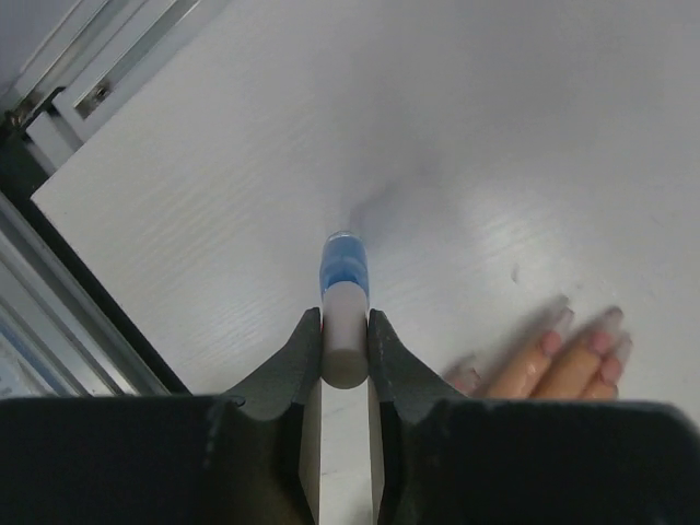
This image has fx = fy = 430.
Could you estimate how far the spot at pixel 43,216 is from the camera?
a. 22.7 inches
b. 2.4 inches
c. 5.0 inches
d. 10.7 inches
d
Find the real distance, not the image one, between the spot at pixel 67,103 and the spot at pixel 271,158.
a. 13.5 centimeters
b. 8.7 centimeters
a
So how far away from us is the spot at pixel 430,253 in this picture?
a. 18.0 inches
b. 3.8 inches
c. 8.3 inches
c
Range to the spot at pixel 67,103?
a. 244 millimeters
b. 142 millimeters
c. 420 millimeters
a
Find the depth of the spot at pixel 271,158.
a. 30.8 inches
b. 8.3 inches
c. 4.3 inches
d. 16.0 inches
b
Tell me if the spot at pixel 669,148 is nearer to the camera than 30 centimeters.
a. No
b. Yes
b
